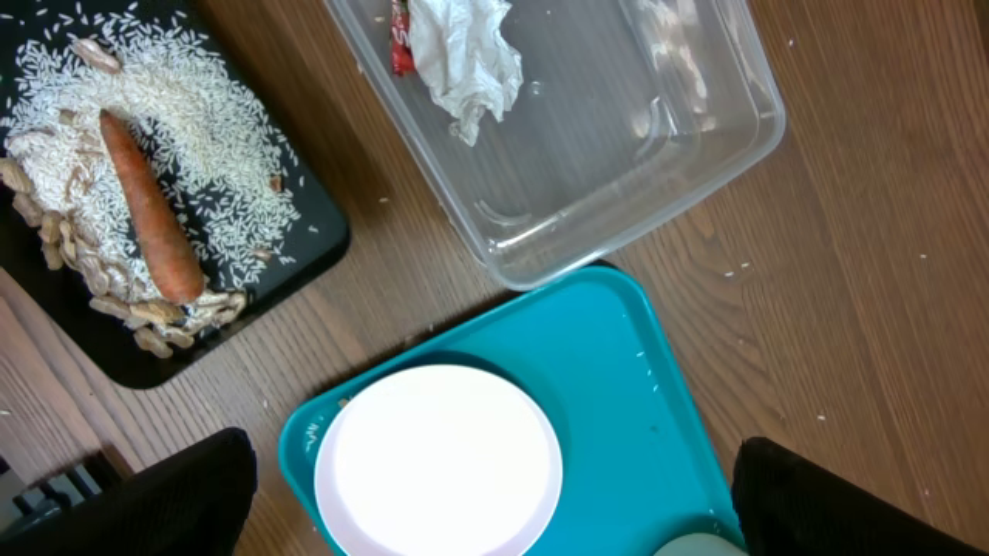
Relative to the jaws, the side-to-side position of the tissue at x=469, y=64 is 16 mm left.
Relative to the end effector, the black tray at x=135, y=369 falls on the left.
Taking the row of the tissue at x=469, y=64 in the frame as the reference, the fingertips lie below it.
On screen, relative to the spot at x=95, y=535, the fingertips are higher.
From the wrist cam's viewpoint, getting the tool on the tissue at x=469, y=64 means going up.
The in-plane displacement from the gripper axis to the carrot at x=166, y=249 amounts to 211 mm left and 51 mm down.
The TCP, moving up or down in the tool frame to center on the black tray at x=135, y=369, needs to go 128 mm down.
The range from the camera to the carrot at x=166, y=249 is 319 mm.
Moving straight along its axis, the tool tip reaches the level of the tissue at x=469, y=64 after 255 mm.
